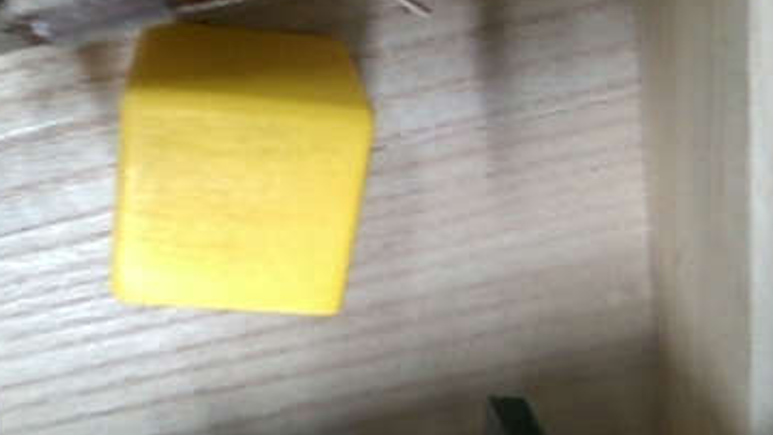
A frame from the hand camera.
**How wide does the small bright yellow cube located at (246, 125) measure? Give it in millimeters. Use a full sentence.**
The span of the small bright yellow cube located at (246, 125) from edge to edge is 49 millimeters.

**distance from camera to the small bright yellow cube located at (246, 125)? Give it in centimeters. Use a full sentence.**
The camera sees the small bright yellow cube located at (246, 125) at a depth of 16.5 centimeters.

